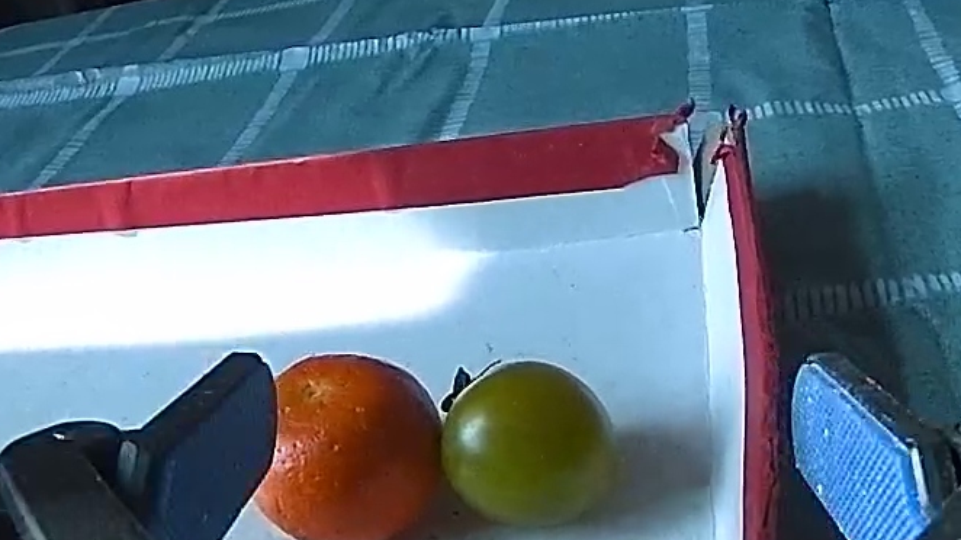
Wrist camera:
- Quick check: the large green tomato wider than 0.07 meters? Answer yes or no.
- No.
